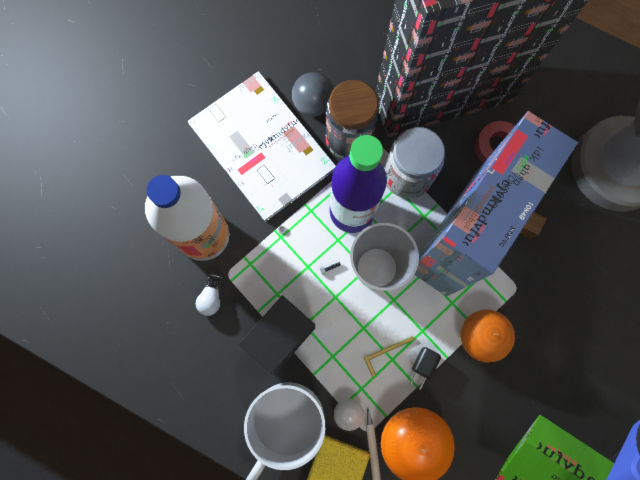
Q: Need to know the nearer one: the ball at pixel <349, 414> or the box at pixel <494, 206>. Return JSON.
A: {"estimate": "box"}
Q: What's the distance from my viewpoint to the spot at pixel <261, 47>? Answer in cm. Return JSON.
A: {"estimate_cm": 83.0}
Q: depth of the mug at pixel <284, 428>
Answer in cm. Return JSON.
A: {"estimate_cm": 72.5}
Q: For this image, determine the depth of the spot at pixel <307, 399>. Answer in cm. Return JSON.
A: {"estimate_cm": 73.2}
